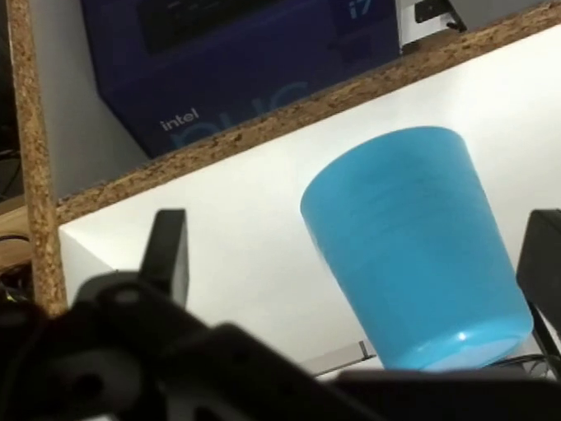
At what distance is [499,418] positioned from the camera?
88mm

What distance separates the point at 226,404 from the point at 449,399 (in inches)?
1.34

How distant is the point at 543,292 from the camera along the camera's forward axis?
0.153m

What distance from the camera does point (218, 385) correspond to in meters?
0.084

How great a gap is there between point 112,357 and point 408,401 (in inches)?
1.95

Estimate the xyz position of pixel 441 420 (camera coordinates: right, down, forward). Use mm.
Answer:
(23, 30, 88)

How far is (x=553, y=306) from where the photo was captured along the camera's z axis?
148mm

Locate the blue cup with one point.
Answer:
(413, 250)

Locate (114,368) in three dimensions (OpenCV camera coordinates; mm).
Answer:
(-29, 27, 103)

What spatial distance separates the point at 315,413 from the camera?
0.259ft

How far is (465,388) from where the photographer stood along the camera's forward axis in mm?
94

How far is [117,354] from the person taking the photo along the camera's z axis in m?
0.103

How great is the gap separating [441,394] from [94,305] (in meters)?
0.063

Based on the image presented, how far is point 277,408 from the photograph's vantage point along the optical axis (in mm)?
79
